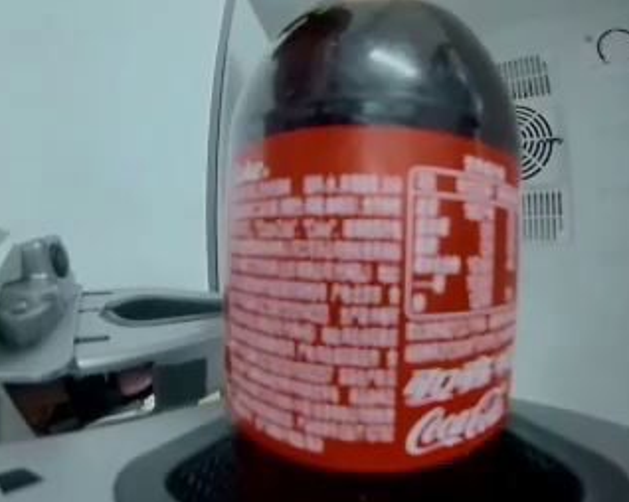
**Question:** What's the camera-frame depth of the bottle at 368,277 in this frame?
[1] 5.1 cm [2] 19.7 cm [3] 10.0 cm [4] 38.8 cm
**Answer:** 1

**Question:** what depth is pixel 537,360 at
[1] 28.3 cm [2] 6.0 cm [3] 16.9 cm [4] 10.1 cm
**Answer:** 1

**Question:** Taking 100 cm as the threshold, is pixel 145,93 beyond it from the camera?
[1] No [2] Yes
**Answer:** 1

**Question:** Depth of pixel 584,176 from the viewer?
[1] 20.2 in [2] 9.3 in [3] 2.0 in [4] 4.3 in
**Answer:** 2

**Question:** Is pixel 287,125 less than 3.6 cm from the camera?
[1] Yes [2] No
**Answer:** 2

